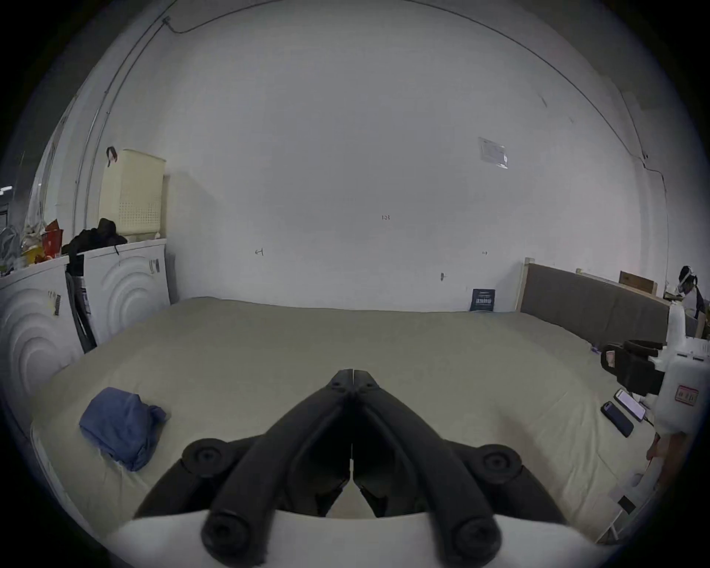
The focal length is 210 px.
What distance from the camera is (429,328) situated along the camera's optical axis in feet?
2.697

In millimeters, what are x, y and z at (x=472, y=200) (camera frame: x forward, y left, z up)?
(995, -651, 474)

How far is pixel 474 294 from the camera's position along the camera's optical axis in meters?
1.112

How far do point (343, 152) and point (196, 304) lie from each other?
1.083m

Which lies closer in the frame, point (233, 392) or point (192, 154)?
point (233, 392)

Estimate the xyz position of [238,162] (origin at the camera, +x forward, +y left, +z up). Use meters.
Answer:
(0.886, 0.625, 0.656)

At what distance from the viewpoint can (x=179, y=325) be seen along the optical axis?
2.095ft

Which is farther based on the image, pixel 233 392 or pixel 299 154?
pixel 299 154

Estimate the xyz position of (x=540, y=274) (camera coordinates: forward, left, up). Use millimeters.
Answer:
(895, -1060, 60)

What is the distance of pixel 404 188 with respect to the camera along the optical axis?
3.181ft

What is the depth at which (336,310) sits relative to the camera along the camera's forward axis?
101.1 centimetres

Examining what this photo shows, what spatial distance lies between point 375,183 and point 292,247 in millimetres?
523

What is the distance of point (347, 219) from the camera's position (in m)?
0.994

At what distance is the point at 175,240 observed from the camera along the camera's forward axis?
955 millimetres

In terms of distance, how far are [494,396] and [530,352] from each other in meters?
0.349

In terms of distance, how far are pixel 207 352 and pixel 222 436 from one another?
33.2cm

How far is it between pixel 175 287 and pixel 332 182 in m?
1.167

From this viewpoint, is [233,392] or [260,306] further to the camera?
[260,306]

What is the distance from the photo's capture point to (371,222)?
3.288ft

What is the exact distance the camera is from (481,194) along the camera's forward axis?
988mm

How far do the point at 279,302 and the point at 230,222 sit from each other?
51.0cm
